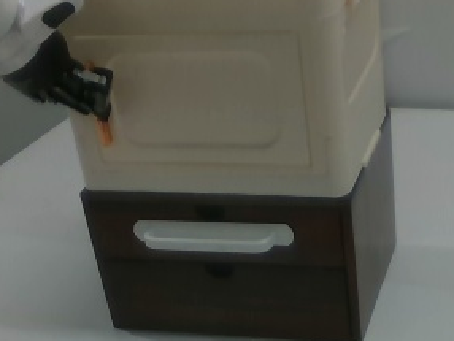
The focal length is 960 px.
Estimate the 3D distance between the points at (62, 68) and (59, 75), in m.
0.007
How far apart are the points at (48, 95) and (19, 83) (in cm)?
8.2
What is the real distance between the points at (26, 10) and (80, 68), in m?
0.115
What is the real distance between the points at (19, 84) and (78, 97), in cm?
8.2
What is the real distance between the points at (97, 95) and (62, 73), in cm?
5.2
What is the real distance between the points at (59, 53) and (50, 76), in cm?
2.6
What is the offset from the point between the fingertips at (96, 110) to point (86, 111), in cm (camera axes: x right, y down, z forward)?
-1.1, 0.2, 0.0
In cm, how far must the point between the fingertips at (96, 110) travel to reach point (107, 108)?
2.5
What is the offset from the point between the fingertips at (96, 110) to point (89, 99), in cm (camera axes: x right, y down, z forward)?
0.2, -0.1, -5.6
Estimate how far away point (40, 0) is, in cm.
91.6
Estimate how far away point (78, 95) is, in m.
1.055
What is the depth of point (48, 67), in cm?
97.8
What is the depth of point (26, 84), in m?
0.987
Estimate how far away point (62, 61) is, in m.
0.991
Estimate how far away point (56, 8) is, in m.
0.920
